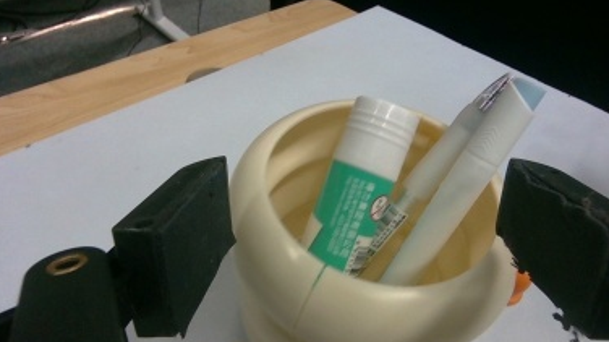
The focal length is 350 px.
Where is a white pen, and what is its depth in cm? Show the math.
Position in the image: (504, 123)
Endpoints: (447, 175), (477, 196)
Size in pixels = √((477 - 447)² + (196 - 175)²) = 37 px
Real size ≈ 1.2 cm
Distance from the camera = focal length · real size / size in pixels = 350 · 1.2 / 37 = 11.4 cm
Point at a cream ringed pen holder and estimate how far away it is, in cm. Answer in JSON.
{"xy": [318, 315], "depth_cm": 9.2}
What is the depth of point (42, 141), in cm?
23.4
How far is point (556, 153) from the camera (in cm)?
29.8
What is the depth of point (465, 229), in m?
0.143
